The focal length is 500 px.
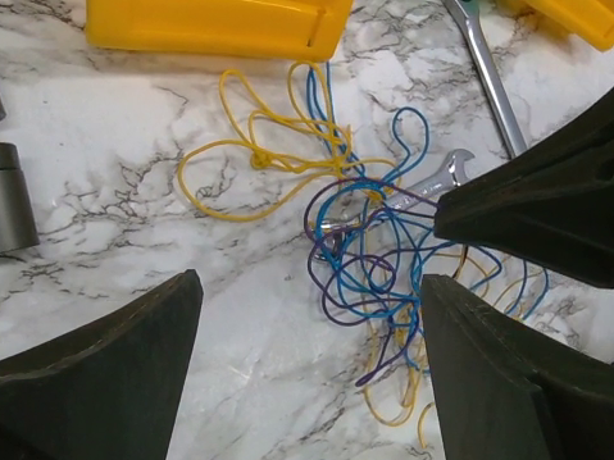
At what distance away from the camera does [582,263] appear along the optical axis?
0.690 ft

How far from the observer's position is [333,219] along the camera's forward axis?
0.941 feet

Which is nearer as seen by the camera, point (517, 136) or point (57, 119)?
point (57, 119)

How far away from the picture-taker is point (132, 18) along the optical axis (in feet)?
0.683

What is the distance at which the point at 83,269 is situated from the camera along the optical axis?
221mm

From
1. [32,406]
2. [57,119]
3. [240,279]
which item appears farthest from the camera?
[240,279]

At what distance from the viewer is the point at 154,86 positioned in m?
0.246

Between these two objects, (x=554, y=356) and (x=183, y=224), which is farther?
(x=183, y=224)

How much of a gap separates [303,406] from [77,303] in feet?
0.403

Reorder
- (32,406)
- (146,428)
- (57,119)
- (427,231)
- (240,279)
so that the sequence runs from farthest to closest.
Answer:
1. (427,231)
2. (240,279)
3. (57,119)
4. (146,428)
5. (32,406)

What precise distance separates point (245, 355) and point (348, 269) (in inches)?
3.00

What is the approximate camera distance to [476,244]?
23.0cm

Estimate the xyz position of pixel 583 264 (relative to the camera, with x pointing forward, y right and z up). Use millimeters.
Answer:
(210, 120, -15)

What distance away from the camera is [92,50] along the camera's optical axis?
234 millimetres

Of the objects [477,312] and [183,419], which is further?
[183,419]

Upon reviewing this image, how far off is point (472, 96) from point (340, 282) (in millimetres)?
182

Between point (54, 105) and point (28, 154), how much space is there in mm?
25

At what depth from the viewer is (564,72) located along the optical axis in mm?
429

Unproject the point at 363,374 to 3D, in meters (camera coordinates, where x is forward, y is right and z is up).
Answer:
(0.285, 0.032, -0.082)

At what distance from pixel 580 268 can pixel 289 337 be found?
14.4cm

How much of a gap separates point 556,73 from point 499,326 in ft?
1.324

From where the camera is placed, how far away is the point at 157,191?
24.1 centimetres

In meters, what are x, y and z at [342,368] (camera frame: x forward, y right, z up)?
(0.279, 0.020, -0.077)
